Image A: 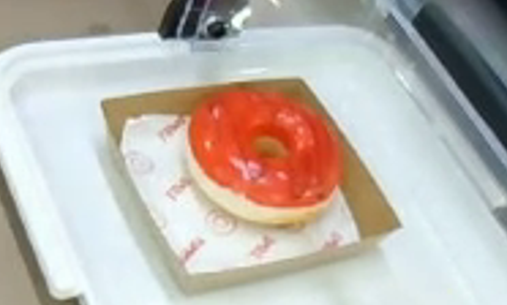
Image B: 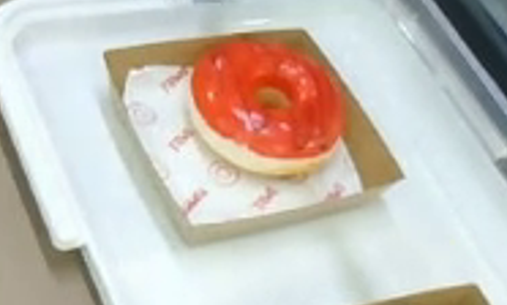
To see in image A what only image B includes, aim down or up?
Down.
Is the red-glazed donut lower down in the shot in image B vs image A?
No.
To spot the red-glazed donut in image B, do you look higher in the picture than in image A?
Yes.
